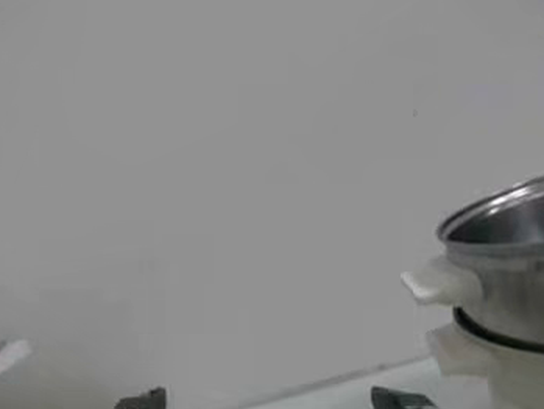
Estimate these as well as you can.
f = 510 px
the handle at pixel (445, 284) measured width (inches): 2.3
camera range to the handle at pixel (445, 284) (inches): 14.5
